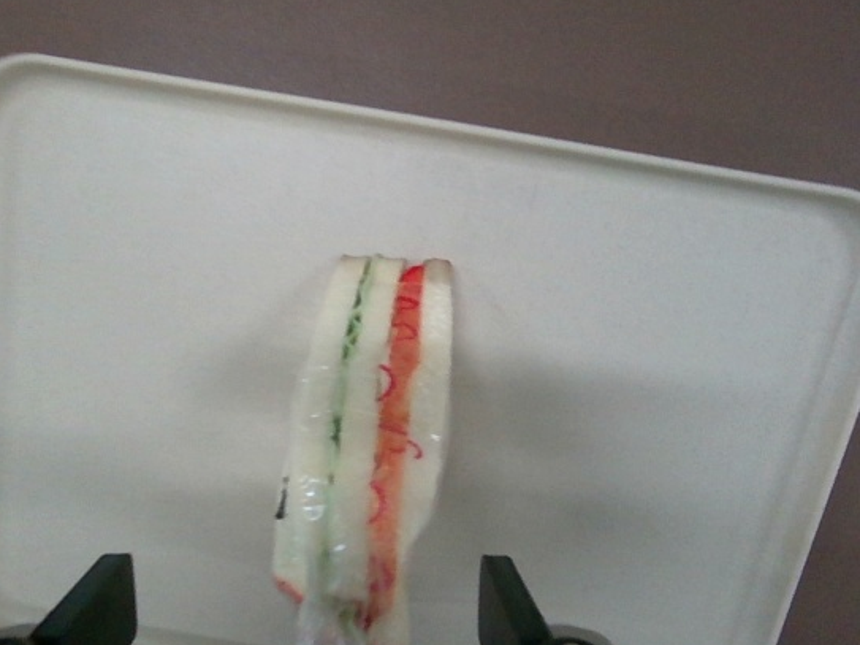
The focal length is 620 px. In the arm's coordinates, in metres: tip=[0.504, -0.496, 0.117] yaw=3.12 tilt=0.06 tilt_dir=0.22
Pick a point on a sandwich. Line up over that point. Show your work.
Sandwich: pixel (369, 457)
Where the gripper would land: (327, 505)
Gap right in the image ≈ 0.015 m
Gap up in the image ≈ 0.015 m
Image right, in the arm's axes = (cos(yaw), sin(yaw)) = (cos(3.12), sin(3.12)) = (-1.000, 0.022)
Image up, in the arm's axes = (-sin(yaw), cos(yaw)) = (-0.022, -1.000)
Move = gap right × image right + gap up × image up = 0.015 × (-1.000, 0.022) + 0.015 × (-0.022, -1.000) = (-0.015, -0.015) m
Goal = tip + move = (0.504, -0.496) + (-0.015, -0.015) = (0.489, -0.511) m
Length of the move = √((-0.015)² + (-0.015)²) = 0.021 m
Lined up already (within 0.02 m)? 0.021 ≥ 0.02, so no
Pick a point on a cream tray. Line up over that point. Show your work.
Cream tray: pixel (133, 298)
Where the gripper would land: (327, 505)
Gap right in the image ≈ -0.088 m
Gap up in the image ≈ 0.065 m
Image right, in the arm's axes = (cos(yaw), sin(yaw)) = (cos(3.12), sin(3.12)) = (-1.000, 0.022)
Image up, in the arm's axes = (-sin(yaw), cos(yaw)) = (-0.022, -1.000)
Move = gap right × image right + gap up × image up = -0.088 × (-1.000, 0.022) + 0.065 × (-0.022, -1.000) = (0.087, -0.067) m
Goal = tip + move = (0.504, -0.496) + (0.087, -0.067) = (0.591, -0.563) m
Length of the move = √(0.087² + (-0.067)²) = 0.110 m
Lined up already (within 0.02 m)? 0.110 ≥ 0.02, so no
